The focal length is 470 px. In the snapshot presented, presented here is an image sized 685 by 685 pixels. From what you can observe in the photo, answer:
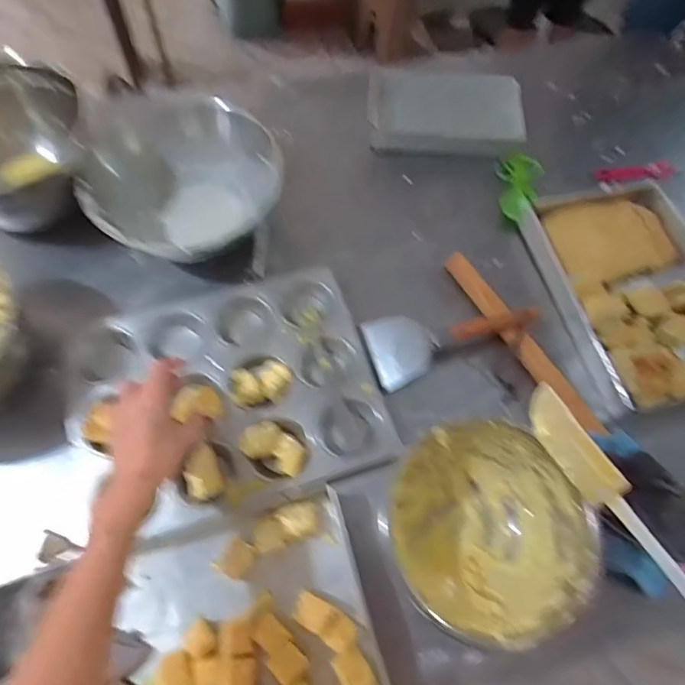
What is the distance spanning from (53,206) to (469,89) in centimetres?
64.4

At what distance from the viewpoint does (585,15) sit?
1574 millimetres

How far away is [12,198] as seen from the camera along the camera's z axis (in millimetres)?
583

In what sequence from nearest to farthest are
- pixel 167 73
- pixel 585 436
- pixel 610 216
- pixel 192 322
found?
1. pixel 585 436
2. pixel 192 322
3. pixel 610 216
4. pixel 167 73

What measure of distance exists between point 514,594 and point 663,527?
7.10 inches

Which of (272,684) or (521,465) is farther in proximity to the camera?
(521,465)

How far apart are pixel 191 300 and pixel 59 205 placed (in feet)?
0.658

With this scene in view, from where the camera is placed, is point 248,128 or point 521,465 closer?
point 521,465

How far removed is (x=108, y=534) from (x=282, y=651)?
0.716ft

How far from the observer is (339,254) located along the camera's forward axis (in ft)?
2.194

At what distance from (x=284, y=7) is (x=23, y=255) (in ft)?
5.990

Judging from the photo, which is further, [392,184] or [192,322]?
[392,184]

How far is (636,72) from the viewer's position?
823 mm

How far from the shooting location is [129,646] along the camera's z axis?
0.447m

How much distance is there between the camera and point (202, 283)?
63.1cm

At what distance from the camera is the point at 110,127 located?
0.603m

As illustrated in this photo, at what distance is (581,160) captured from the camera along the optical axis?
77.5 centimetres

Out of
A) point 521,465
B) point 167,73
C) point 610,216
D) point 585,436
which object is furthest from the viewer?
point 167,73

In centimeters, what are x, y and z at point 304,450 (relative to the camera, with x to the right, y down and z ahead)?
(-4.2, 11.9, 51.8)

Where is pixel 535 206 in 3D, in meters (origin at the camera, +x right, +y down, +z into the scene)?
(0.274, -0.193, 0.668)

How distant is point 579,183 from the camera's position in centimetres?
77.8

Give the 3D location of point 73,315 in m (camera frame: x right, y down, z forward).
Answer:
(-0.344, -0.035, 0.602)

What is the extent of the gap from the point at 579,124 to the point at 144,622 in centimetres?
92.3
